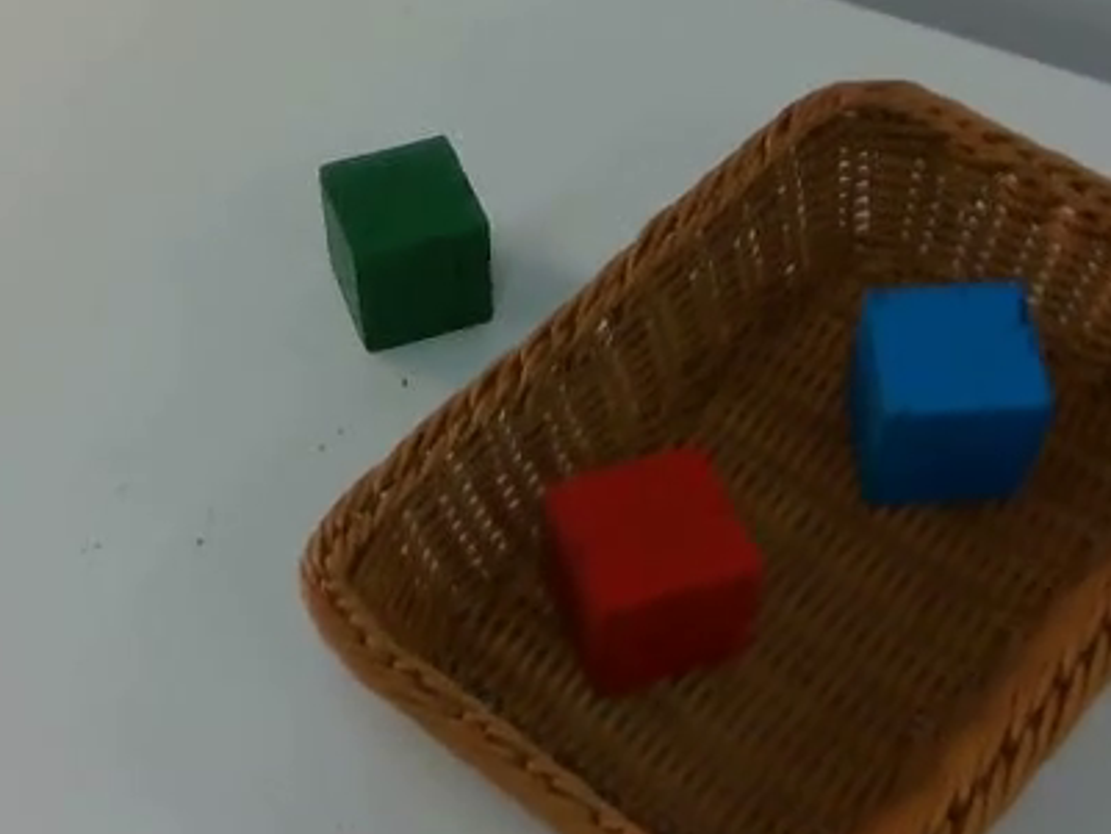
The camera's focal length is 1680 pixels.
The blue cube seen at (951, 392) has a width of 6.0 cm.
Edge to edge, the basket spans 19.5 cm.
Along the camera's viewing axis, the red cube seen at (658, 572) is 47.6 cm out.
